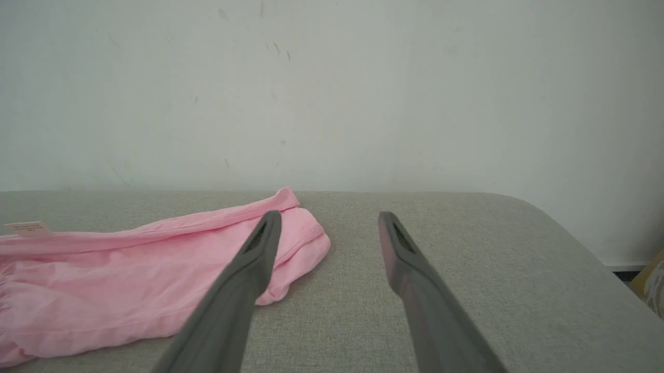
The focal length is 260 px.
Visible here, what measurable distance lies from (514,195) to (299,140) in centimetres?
46.8

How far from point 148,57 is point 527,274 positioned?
630 mm

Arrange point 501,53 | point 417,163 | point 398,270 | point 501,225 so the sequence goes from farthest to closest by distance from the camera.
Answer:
point 417,163 > point 501,53 > point 501,225 > point 398,270

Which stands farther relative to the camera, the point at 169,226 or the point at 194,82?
the point at 194,82

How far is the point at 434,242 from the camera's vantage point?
0.306 metres

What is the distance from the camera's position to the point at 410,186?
54.3 centimetres

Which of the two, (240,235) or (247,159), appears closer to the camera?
(240,235)

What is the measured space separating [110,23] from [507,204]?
70.7cm

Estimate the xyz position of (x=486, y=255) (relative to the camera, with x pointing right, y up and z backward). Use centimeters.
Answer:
(17.9, -7.9, -28.8)

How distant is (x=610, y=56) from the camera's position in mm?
384

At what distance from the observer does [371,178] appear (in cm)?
53.8

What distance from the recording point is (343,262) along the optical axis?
0.271 metres

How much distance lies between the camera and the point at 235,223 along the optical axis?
307 millimetres

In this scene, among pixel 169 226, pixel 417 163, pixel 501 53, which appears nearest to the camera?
pixel 169 226

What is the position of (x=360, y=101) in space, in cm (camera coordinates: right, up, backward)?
(5.5, 14.9, -45.2)

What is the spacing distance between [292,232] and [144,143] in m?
0.435

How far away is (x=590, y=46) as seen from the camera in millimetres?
379

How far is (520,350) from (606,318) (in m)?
0.108

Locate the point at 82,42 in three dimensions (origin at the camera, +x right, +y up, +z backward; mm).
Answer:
(-425, 248, -418)

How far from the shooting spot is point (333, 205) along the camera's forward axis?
0.376 meters

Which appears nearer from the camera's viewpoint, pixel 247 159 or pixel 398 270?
pixel 398 270

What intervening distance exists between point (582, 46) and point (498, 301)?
0.435 metres

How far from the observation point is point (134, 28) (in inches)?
15.94
